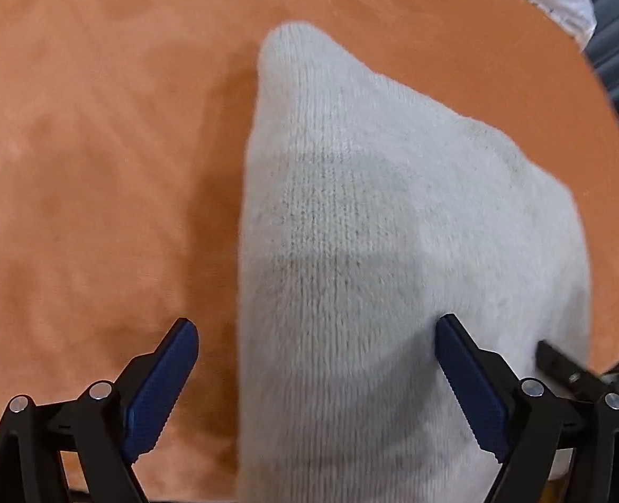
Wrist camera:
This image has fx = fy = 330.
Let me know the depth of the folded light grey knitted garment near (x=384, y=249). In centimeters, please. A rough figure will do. Depth: 12 cm.
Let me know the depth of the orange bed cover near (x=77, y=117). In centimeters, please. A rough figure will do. Depth: 14 cm.
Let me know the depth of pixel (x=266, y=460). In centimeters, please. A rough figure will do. Depth: 9 cm.
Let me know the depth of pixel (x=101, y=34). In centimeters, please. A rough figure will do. Depth: 16 cm.
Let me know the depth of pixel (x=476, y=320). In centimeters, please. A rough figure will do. Depth: 13 cm.
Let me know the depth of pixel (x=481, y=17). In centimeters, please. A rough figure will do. Depth: 35 cm.
